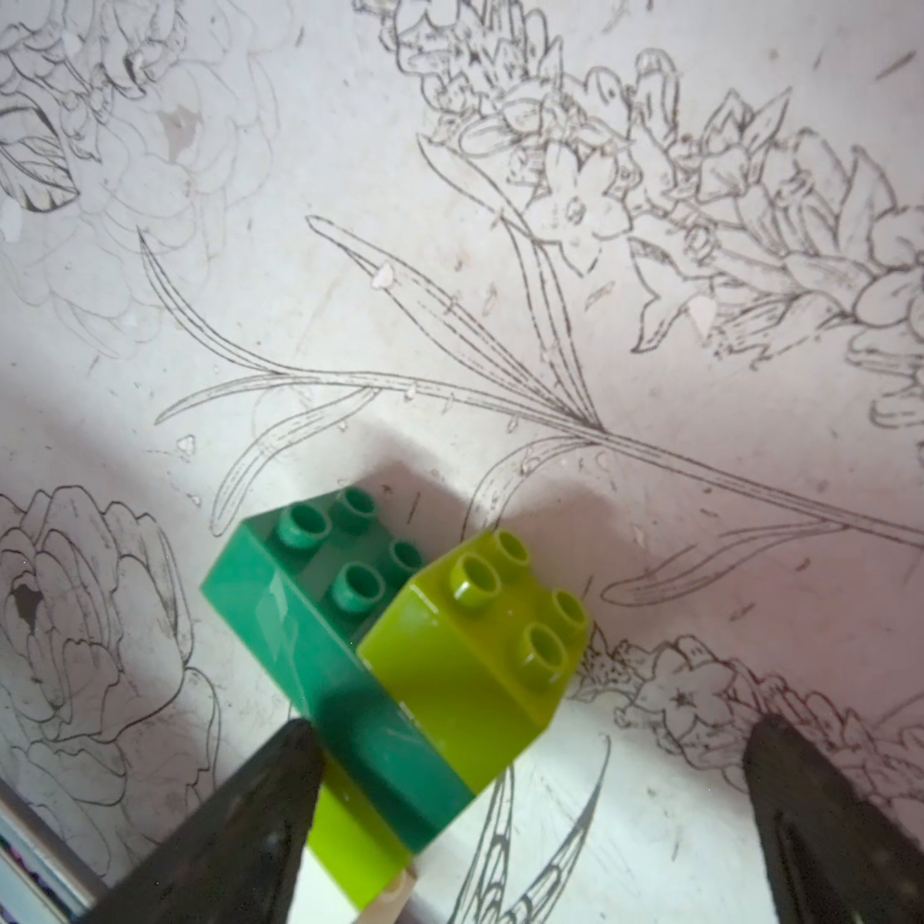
Input: Could you tell me the side and height adjustment to line the gripper up with the lime brick near x=472, y=646? Report lengths in centimeters.
Output: 1.1 centimeters left; 2.3 centimeters up
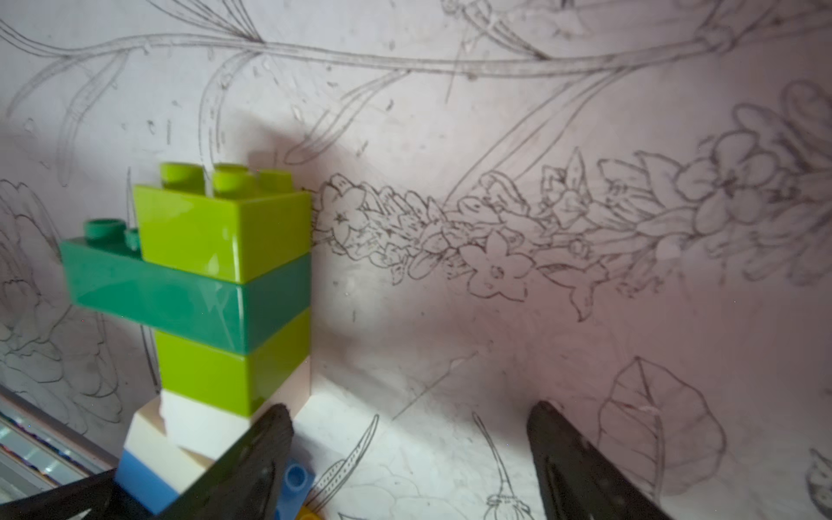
Input: Could you tell me the side and height adjustment to line the gripper up with the lime brick near x=232, y=381? Report lengths in centimeters.
Output: 4.9 centimeters left; 2.2 centimeters up
